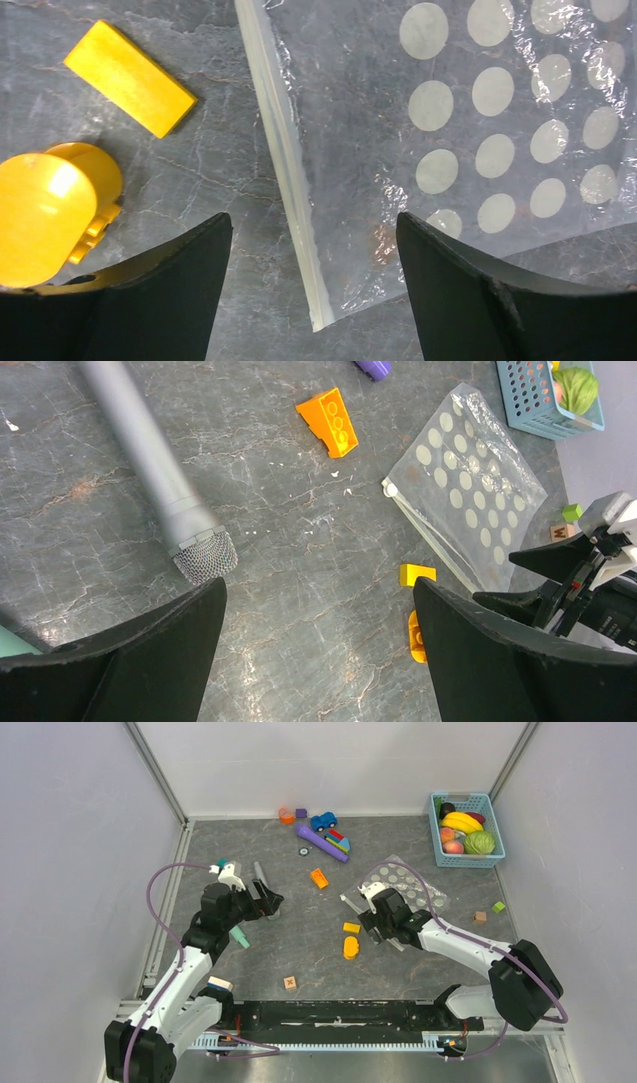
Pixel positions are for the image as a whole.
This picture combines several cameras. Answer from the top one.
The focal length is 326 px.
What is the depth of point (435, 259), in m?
0.099
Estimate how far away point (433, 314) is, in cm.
10.2
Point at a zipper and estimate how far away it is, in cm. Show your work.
Position in the image: (290, 150)
Edge pixels: (274, 166), (302, 159)
Size in the image = sqrt((302 - 274)**2 + (166 - 159)**2) = 29 px
Physical size ~ 1.6 cm
Depth = focal length * physical size / size in the image = 326 * 1.6 / 29 = 18.0 cm
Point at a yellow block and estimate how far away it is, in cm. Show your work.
Position in the image: (127, 79)
Edge pixels: (113, 102), (148, 57)
Size in the image = sqrt((148 - 113)**2 + (102 - 57)**2) = 57 px
Physical size ~ 2.6 cm
Depth = focal length * physical size / size in the image = 326 * 2.6 / 57 = 14.9 cm
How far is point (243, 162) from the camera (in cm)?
17.8
